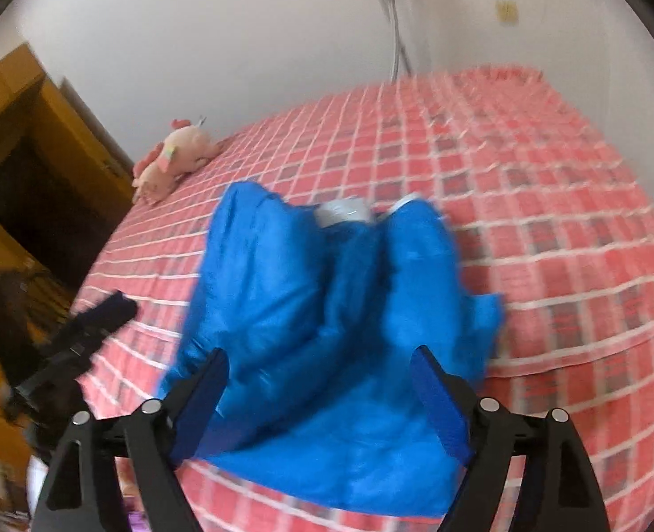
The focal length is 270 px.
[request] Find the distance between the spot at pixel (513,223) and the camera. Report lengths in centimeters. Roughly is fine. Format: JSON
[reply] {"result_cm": 25}
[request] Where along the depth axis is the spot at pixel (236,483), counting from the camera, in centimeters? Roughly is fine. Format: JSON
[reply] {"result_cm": 20}
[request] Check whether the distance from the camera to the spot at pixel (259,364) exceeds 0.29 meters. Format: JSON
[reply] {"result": false}
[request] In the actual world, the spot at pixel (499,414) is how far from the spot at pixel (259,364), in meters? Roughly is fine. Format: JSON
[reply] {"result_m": 0.13}
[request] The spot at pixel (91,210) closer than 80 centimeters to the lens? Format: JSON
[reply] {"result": false}
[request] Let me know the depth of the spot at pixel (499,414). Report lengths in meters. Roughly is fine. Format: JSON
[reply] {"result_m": 0.06}
